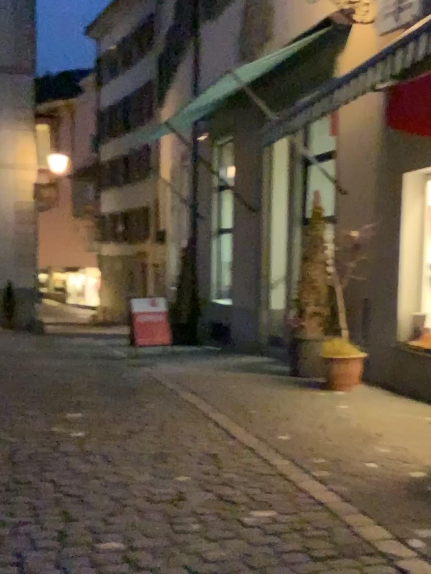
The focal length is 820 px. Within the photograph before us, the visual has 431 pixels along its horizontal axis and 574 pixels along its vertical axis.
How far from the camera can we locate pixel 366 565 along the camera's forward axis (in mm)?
3409

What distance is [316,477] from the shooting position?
478cm

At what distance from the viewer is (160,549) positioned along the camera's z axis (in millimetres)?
3584

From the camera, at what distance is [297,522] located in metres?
3.98
